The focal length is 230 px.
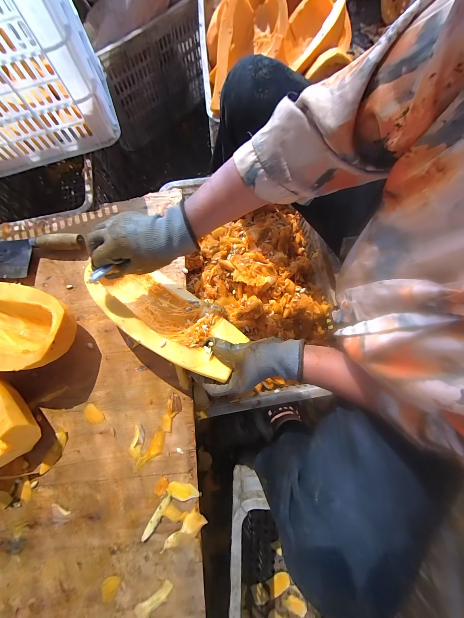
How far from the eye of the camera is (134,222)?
0.969ft

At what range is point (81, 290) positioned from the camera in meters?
0.445

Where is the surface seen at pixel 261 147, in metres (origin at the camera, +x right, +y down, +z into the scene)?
(0.034, -0.189, 0.264)

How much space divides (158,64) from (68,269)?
2.609 ft

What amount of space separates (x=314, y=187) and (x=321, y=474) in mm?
350

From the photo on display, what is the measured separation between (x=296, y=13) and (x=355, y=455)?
925 mm

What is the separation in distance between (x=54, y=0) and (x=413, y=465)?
2.874 ft

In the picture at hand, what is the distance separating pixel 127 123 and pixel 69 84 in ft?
1.557

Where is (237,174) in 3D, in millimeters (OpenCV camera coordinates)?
(7, -166, 280)

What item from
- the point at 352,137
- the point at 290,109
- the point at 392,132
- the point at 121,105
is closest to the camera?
the point at 392,132

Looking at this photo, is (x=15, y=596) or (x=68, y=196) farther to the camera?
(x=68, y=196)

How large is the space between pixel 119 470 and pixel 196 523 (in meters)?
0.149

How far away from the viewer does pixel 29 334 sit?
1.302 ft

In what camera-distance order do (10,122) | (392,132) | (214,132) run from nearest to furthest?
(392,132), (10,122), (214,132)

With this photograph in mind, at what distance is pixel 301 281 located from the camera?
526 mm

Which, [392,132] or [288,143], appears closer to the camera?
[392,132]

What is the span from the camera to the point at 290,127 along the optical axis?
0.245 metres

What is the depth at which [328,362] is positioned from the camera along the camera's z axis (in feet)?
1.002

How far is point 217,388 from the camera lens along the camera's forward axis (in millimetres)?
340

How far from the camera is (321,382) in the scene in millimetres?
313

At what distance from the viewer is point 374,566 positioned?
202 millimetres

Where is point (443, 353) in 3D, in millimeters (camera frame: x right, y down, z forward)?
(170, 36, 182)

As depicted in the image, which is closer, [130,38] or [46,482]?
[46,482]
